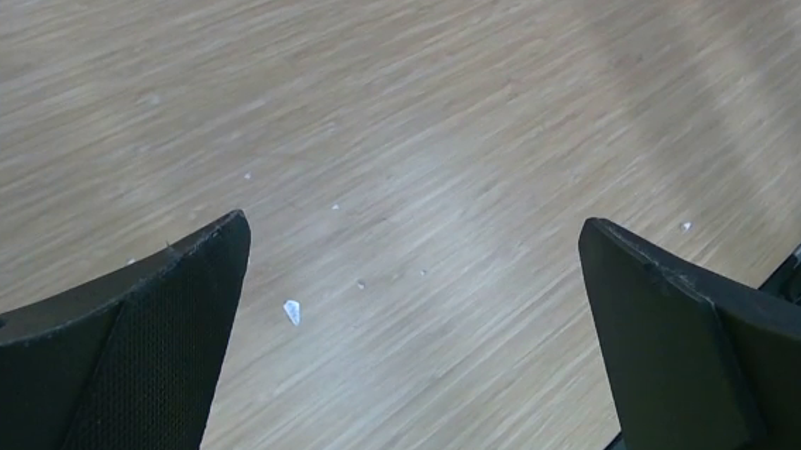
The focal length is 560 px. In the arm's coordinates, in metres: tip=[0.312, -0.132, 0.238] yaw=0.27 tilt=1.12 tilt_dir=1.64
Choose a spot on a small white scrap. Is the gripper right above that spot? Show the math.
Small white scrap: pixel (291, 308)
Where the gripper would land: (290, 253)
Offset right in the image ≈ 0.002 m
Offset up in the image ≈ -0.035 m
Image right, in the arm's axes = (cos(yaw), sin(yaw)) = (cos(0.27), sin(0.27)) = (0.964, 0.267)
Image up, in the arm's axes = (-sin(yaw), cos(yaw)) = (-0.267, 0.964)
Move = offset right × image right + offset up × image up = 0.002 × (0.964, 0.267) + (-0.035) × (-0.267, 0.964) = (0.011, -0.033) m
New position = tip + move = (0.312, -0.132) + (0.011, -0.033) = (0.323, -0.165) m
Distance to move = √(0.011² + (-0.033)²) = 0.035 m
Lined up (within 0.02 m)? 0.035 ≥ 0.02, so no
